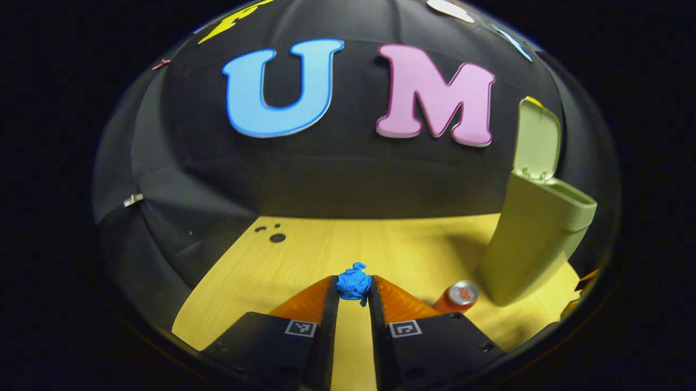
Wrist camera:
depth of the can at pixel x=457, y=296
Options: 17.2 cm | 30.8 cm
17.2 cm
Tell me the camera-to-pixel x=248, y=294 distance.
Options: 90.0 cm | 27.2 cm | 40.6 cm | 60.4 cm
27.2 cm
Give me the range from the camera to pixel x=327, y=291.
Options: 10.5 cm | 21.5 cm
10.5 cm
